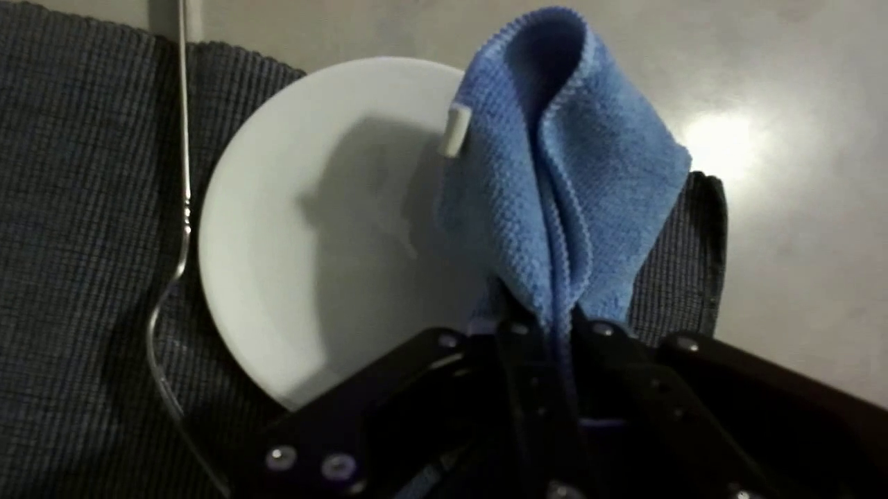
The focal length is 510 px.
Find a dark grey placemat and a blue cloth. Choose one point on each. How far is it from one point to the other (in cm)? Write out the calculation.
Dark grey placemat: at (91, 445), depth ~ 17.0 cm
Blue cloth: at (565, 175), depth ~ 14.0 cm
Offset across the image ~ 17.4 cm
Depth offset = 17.0 - 14.0 = 3.0 cm
Distance = sqrt(offset across the image**2 + depth offset**2) = sqrt(17.4**2 + 3.0**2) = 17.7 cm
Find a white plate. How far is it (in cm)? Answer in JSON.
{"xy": [331, 276], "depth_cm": 18.3}
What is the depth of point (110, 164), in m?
0.18
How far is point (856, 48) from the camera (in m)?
0.25
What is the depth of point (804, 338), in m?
0.23
